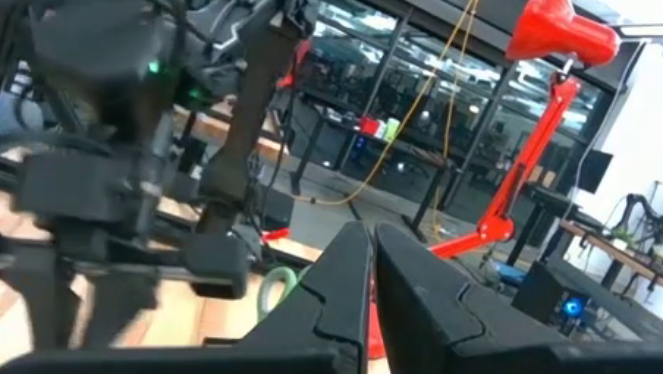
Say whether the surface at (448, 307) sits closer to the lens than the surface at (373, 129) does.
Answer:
yes
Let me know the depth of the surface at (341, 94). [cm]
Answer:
approx. 428.4 centimetres
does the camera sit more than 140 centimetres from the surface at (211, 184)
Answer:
no
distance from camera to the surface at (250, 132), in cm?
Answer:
approx. 65.7 centimetres
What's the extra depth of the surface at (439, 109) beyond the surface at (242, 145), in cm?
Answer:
approx. 374.2 centimetres
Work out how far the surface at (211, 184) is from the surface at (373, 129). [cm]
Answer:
approx. 373.8 centimetres
